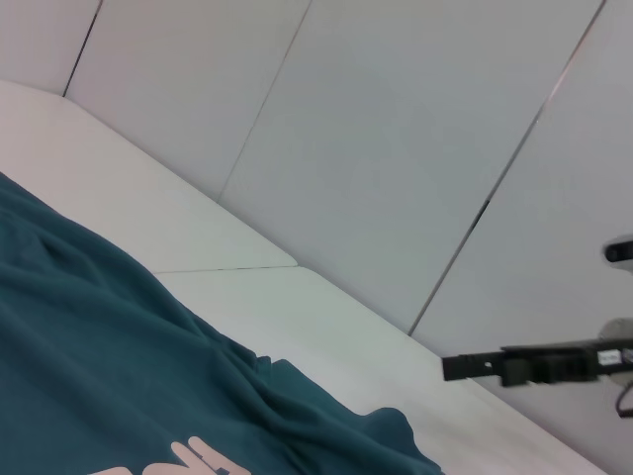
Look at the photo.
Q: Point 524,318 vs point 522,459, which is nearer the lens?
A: point 522,459
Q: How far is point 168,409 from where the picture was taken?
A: 40.2 cm
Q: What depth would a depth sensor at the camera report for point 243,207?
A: 95.9 cm
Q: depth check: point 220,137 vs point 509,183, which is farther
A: point 220,137
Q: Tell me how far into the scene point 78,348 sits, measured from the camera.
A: 41.4 cm
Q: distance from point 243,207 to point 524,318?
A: 44.9 cm
